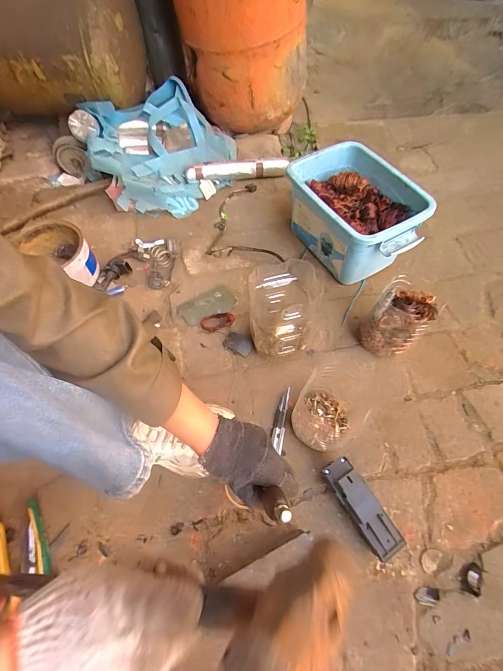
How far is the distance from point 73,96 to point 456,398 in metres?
1.04

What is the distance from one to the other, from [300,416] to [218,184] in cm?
63.7

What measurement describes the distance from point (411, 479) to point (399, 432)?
0.07m

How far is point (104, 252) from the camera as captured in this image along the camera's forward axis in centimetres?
80.3

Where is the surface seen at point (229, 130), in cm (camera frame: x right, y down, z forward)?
(-6.1, -57.6, 94.6)

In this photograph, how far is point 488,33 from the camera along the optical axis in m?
1.07

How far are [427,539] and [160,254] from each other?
2.383 feet

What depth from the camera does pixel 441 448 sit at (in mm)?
566

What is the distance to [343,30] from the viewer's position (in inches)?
44.27

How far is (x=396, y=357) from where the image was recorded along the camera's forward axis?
0.64 metres

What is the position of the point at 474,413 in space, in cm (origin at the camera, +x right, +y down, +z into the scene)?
(39.4, 13.7, 59.3)

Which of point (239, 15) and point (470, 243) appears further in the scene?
point (470, 243)

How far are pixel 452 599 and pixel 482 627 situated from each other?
1.60 inches

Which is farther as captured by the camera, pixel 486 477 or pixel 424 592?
pixel 486 477

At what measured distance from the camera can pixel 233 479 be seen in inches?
15.55

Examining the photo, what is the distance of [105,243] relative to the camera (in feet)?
2.62

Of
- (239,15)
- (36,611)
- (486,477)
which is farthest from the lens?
(239,15)

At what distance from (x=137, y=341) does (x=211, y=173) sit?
67.8 cm

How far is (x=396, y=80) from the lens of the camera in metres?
1.07

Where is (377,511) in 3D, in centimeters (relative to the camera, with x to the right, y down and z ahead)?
(18.1, 25.2, 48.2)

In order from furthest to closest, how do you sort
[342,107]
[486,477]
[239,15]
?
[342,107], [239,15], [486,477]

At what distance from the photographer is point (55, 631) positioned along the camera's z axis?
0.661ft
